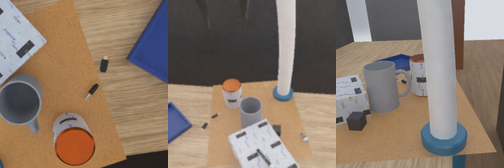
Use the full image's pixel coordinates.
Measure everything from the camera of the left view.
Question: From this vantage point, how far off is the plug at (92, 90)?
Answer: about 20.9 inches

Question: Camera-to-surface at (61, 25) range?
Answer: about 20.1 inches

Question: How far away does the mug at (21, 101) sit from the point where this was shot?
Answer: about 20.3 inches

